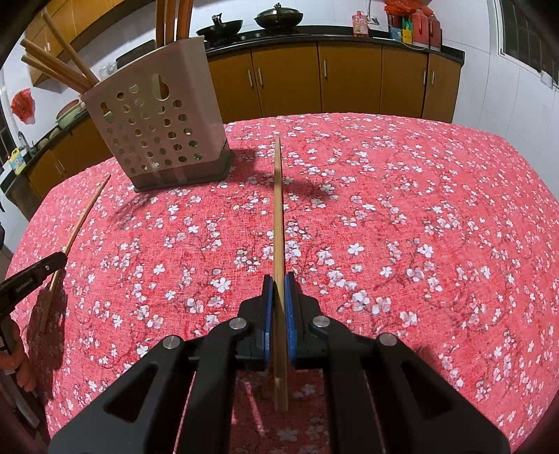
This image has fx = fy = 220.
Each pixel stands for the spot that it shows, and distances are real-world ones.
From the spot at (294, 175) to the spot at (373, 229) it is 0.09 m.
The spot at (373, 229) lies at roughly 0.15 m from the camera.
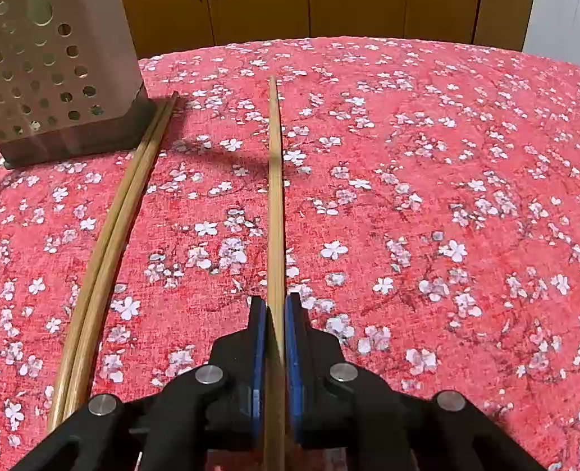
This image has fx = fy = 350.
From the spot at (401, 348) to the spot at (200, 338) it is 0.07 m.
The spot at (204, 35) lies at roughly 1.12 m from the camera.
